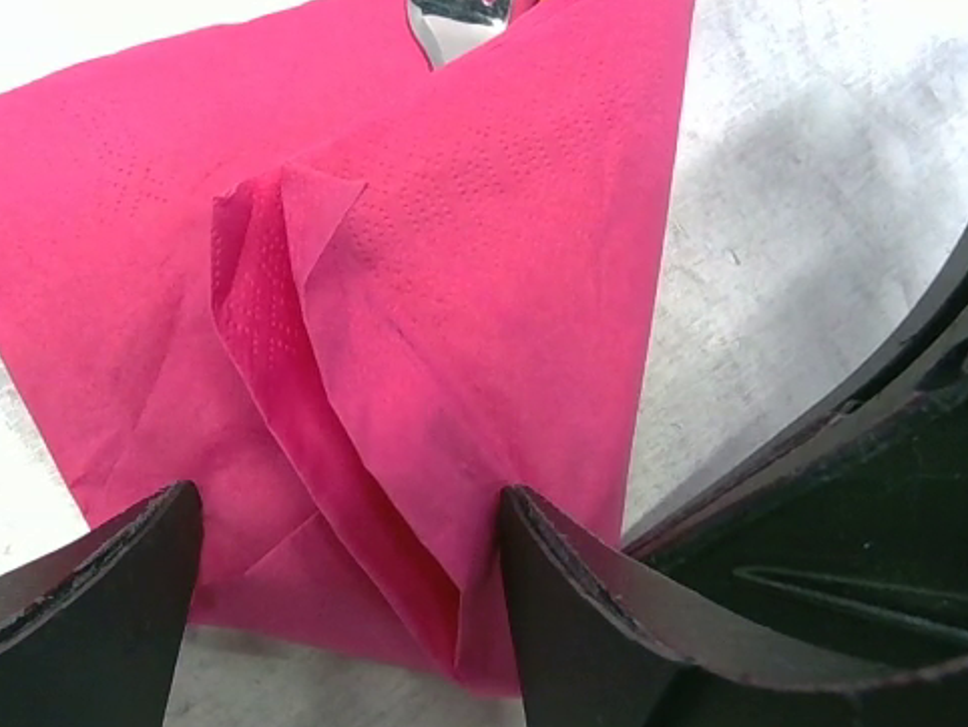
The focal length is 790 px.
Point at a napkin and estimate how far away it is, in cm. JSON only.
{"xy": [288, 268], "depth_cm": 14.2}
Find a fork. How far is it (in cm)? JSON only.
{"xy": [452, 19], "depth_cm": 19.3}
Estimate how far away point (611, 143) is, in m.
0.163
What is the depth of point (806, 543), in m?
0.125
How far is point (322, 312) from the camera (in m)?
0.143
